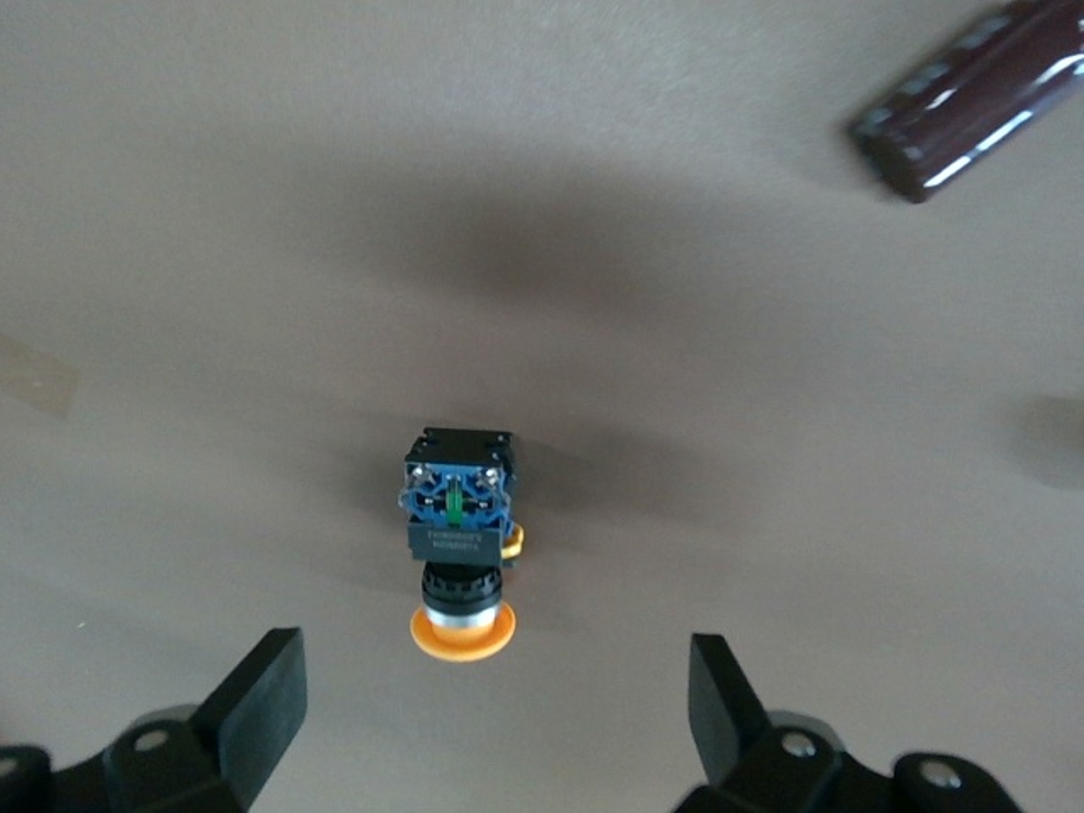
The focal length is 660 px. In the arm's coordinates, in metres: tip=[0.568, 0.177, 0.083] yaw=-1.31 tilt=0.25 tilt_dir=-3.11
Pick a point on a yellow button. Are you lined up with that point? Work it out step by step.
Yellow button: at (458, 532)
Spot straight below the gripper: (527, 488)
Offset right in the picture ~ -0.021 m
Offset up in the picture ~ -0.002 m
Picture right, in the arm's axes = (cos(yaw), sin(yaw)) = (cos(-1.31), sin(-1.31)) = (0.258, -0.966)
Picture up, in the arm's axes = (-sin(yaw), cos(yaw)) = (0.966, 0.258)
Move = offset right * picture right + offset up * picture up = -0.021 * (0.258, -0.966) + (-0.002) * (0.966, 0.258) = (-0.007, 0.020) m
Goal = tip + move = (0.568, 0.177) + (-0.007, 0.020) = (0.561, 0.197) m
Length of the move = sqrt((-0.007)**2 + 0.020**2) = 0.021 m
Lined up (within 0.02 m)? 0.021 >= 0.02, so no
